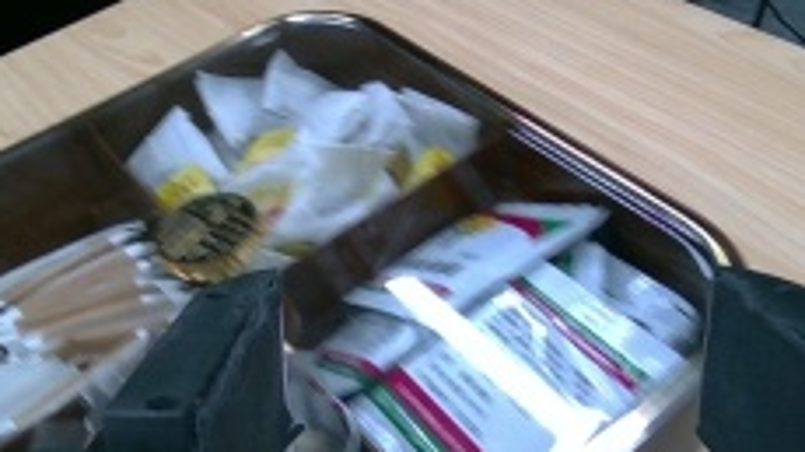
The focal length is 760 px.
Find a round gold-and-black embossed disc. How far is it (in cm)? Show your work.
Pixel: (204, 233)
Edges: (164, 261), (258, 214)
Span in the image = √((258 − 164)² + (261 − 214)²) = 105 px
Actual span ≈ 3.1 cm
Distance from the camera = focal length × actual span / span in the image = 760 × 3.1 / 105 = 22.4 cm
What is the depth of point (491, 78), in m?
0.414
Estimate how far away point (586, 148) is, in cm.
27.4
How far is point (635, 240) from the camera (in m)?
0.263
